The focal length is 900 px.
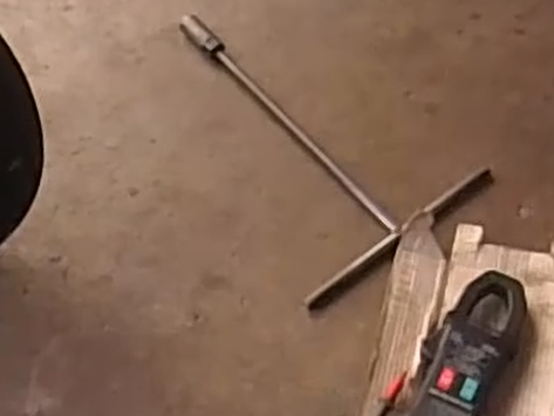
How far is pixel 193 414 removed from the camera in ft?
2.24

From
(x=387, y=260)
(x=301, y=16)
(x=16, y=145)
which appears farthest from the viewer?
(x=301, y=16)

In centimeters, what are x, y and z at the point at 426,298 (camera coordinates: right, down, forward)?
(12.0, 7.2, 71.8)

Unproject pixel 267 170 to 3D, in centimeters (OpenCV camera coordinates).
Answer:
(-0.8, -3.3, 79.8)

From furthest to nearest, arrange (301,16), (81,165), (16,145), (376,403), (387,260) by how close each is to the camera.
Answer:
(301,16) → (81,165) → (387,260) → (376,403) → (16,145)

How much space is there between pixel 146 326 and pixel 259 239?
4.69 inches

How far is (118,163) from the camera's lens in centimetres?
80.4

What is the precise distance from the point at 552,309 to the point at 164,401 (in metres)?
0.31

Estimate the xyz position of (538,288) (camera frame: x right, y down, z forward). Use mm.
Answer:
(208, 64, 717)

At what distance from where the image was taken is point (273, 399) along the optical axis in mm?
686

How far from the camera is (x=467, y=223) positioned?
0.74 meters

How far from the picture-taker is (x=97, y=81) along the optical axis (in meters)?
0.86

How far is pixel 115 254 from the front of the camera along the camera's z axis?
75.8cm

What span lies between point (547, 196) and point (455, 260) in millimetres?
104

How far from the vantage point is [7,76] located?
0.56 m

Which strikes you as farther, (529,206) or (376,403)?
(529,206)

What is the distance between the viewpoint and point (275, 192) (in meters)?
0.79

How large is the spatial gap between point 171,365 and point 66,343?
0.09 meters

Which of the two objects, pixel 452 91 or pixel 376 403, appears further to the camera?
pixel 452 91

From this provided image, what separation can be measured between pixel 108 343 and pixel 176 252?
0.311 ft

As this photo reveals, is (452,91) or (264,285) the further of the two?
(452,91)

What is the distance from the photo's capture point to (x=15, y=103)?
57.2cm

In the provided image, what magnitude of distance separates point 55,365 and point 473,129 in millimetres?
410
